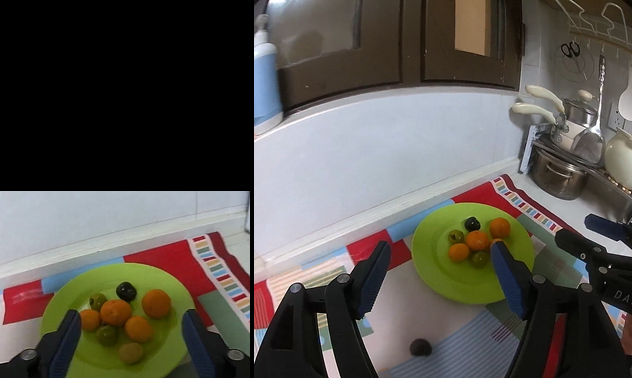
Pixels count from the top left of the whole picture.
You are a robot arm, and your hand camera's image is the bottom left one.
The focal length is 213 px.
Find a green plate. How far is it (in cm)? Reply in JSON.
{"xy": [163, 360], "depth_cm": 22.7}
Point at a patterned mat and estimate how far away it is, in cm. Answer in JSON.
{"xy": [232, 294], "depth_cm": 30.5}
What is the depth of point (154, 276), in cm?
33.8
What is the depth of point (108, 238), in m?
0.376
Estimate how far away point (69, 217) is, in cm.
33.9
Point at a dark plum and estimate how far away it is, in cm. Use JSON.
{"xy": [126, 291], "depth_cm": 30.5}
